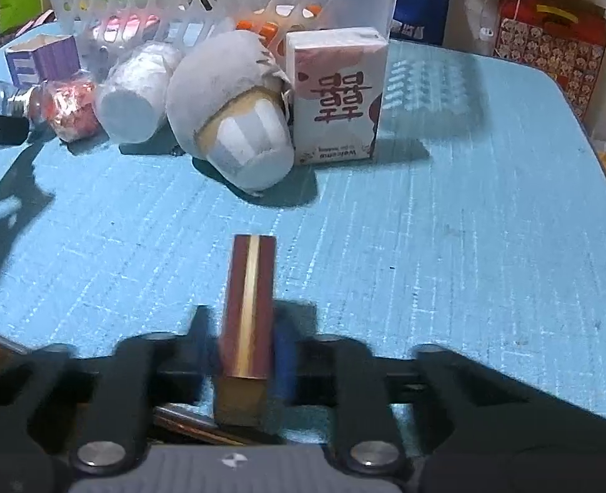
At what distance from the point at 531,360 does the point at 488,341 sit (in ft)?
0.066

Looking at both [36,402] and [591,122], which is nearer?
[36,402]

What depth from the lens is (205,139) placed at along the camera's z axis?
0.208 meters

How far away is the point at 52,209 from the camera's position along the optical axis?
8.41 inches

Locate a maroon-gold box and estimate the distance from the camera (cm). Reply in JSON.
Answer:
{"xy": [247, 313], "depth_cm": 11.5}

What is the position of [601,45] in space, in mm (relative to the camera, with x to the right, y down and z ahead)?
(660, -404, 783)

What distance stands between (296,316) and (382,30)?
17.8 centimetres

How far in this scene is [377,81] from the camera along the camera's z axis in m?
0.220

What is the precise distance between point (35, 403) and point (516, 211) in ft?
0.765

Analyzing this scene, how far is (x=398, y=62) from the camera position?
361 millimetres

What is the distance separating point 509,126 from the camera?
29.5cm

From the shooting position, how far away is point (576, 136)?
0.294 m

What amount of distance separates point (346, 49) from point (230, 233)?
0.101 m

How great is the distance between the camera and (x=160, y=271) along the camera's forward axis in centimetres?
19.1

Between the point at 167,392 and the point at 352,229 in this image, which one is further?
the point at 352,229

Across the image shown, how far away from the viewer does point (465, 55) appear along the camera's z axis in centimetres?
38.6

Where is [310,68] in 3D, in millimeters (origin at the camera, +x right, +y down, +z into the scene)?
(5, -82, 205)

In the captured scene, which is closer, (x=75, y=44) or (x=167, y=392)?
(x=167, y=392)
